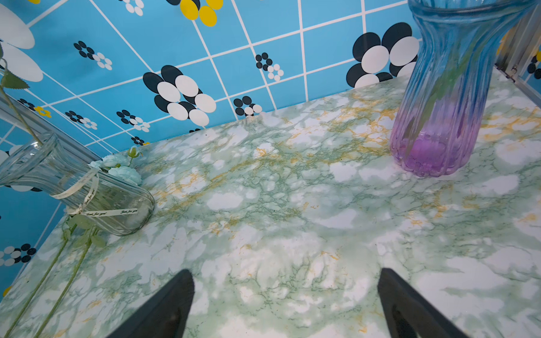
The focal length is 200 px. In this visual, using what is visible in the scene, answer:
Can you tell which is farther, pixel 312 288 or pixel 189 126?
pixel 189 126

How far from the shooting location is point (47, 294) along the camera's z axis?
17.42 inches

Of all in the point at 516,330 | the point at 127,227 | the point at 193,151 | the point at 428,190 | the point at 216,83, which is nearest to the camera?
the point at 516,330

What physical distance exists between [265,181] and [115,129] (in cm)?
53.7

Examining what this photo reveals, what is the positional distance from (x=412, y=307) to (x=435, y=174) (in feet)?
1.00

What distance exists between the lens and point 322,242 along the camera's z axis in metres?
0.31

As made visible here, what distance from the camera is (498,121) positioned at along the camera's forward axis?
12.43 inches

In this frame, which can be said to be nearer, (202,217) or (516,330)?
(516,330)

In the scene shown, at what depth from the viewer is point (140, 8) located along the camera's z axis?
40.4 cm

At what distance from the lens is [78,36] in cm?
45.1

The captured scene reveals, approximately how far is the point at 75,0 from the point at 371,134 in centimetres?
62.3

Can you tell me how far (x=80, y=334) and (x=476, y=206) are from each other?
64.1 centimetres

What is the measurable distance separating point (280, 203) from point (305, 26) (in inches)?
13.09

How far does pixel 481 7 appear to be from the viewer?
0.15m

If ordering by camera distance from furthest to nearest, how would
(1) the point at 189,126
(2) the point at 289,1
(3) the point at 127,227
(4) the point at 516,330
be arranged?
(1) the point at 189,126 → (3) the point at 127,227 → (2) the point at 289,1 → (4) the point at 516,330

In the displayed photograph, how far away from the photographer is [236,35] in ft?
1.40

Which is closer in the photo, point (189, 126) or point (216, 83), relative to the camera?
point (216, 83)

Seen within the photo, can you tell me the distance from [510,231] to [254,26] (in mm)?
505

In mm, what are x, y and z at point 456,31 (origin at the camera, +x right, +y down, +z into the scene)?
(172, -119, 175)

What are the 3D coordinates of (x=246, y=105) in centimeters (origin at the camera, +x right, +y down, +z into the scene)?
(-6.1, -16.1, 54.7)

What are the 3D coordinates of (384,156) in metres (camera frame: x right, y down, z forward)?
(0.205, -0.021, 0.353)

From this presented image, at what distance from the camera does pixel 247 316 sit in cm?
28.6

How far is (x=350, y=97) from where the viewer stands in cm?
47.5
